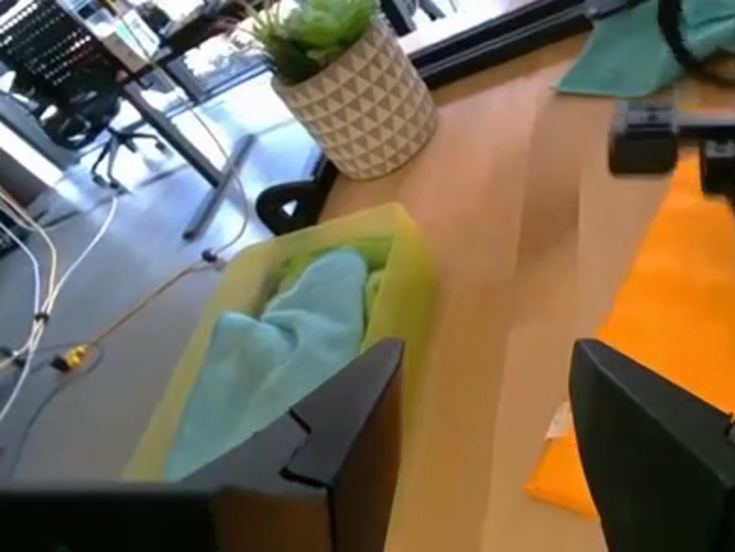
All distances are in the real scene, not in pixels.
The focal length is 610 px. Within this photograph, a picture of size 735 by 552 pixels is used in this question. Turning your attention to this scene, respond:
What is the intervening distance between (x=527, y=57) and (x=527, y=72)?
0.030 m

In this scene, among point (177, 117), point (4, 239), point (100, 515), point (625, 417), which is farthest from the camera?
point (4, 239)

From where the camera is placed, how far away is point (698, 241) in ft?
1.191

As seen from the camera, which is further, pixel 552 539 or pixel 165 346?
pixel 165 346

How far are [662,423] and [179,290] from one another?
2813 mm

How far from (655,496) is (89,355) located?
3.049 meters

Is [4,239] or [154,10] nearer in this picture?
[154,10]

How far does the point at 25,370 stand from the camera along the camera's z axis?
10.168ft

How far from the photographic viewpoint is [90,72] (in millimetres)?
2296

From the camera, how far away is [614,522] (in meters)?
0.084

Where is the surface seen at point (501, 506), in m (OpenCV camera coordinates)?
(0.076, 0.129, 0.337)

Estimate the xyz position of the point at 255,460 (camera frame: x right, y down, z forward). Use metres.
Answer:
(-0.011, 0.019, 0.065)

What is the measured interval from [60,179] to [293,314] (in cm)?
483.2

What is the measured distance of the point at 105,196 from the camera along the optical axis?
167.96 inches

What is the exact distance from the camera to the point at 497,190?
0.516m

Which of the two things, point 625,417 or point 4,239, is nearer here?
point 625,417

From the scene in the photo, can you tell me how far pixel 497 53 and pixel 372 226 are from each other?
11.74 inches

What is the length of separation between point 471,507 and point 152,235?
3213mm

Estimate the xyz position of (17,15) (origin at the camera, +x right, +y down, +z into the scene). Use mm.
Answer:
(-1170, -878, 2167)

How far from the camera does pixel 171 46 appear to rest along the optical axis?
217.9cm

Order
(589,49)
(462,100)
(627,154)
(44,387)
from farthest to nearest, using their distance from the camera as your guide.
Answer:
(44,387) → (462,100) → (589,49) → (627,154)

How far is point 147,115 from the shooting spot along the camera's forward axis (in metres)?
2.969

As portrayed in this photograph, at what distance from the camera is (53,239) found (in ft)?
13.964
